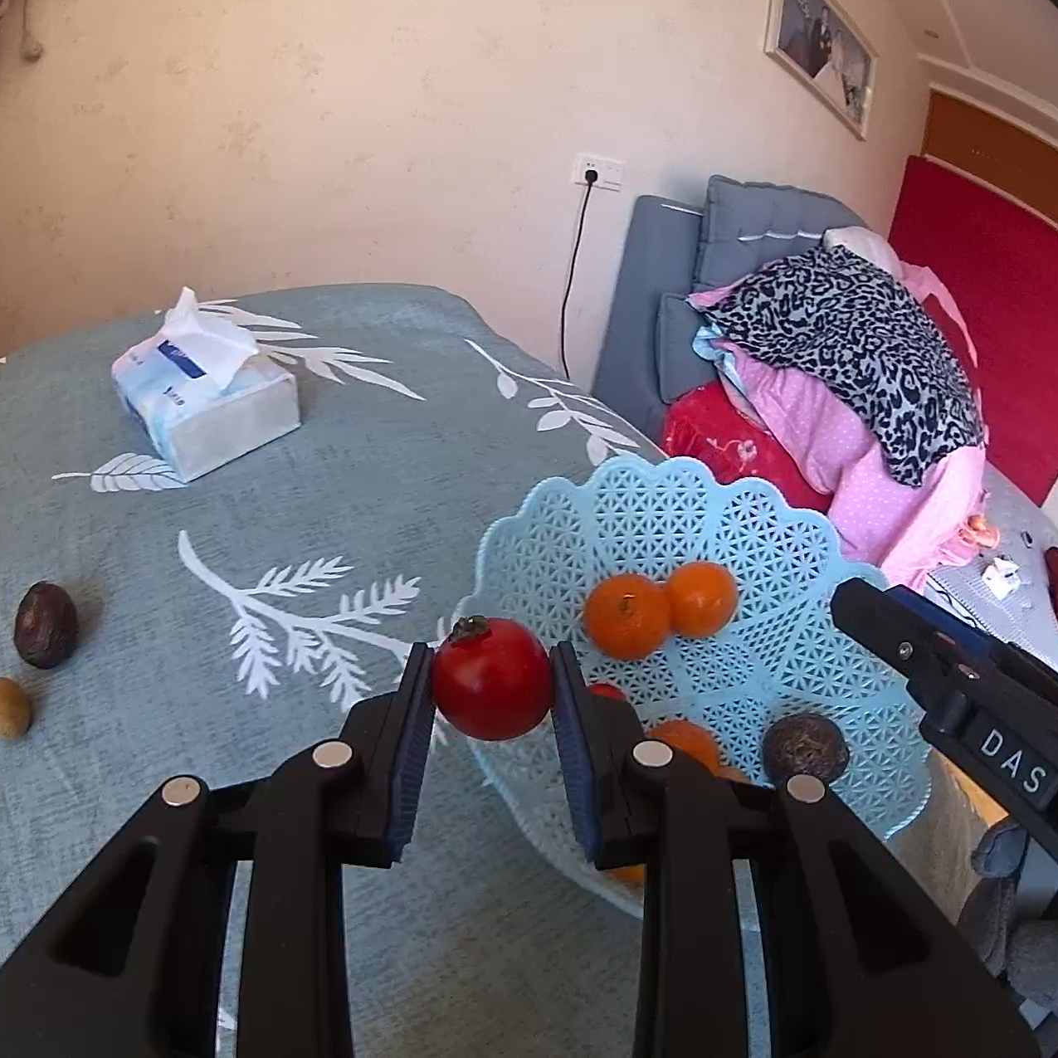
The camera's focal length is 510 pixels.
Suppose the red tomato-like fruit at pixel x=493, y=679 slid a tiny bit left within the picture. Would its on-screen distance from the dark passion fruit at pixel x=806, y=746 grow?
yes
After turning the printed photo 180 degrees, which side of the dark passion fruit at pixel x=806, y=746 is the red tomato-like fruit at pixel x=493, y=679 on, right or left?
right
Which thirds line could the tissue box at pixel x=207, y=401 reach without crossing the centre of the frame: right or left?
left
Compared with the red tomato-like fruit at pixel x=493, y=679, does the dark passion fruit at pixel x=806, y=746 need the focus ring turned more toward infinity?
yes
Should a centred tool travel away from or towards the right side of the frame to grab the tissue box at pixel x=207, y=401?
away from
